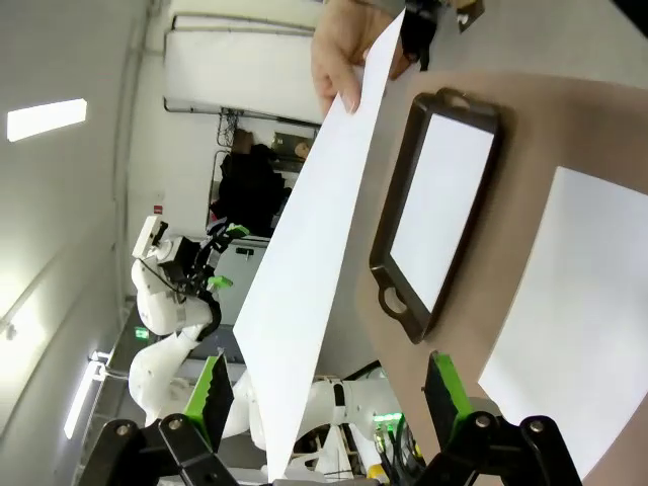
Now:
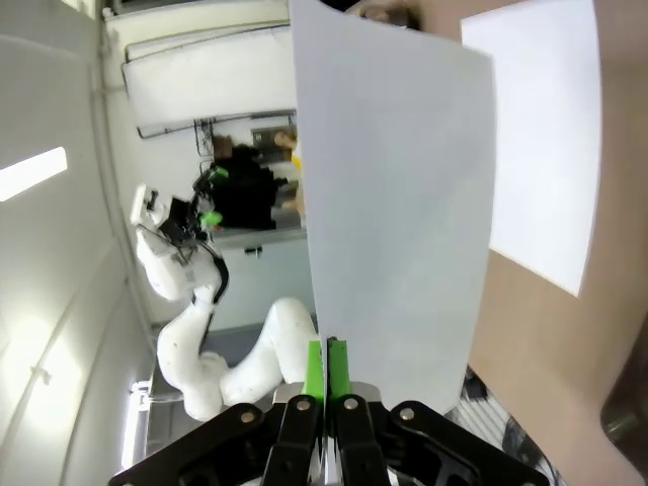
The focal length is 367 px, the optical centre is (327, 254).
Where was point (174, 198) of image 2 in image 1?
[184, 238]
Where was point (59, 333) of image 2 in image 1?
[33, 288]
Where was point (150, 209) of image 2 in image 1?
[156, 244]
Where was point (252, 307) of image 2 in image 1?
[229, 305]
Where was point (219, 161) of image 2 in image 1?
[235, 155]
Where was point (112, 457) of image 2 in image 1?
[57, 420]
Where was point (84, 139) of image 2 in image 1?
[109, 96]
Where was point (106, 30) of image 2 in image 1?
out of view
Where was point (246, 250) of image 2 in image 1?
[237, 250]
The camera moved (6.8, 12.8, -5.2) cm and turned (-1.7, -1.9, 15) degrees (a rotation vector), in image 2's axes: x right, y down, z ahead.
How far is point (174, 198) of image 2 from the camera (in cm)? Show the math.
Same point in image 1: (184, 238)
Lens distortion: too large to triangulate
Estimated depth ≈ 65.8 cm
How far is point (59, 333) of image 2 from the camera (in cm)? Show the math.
Same point in image 1: (33, 288)
Lens distortion: too large to triangulate
Estimated depth ≈ 215.2 cm
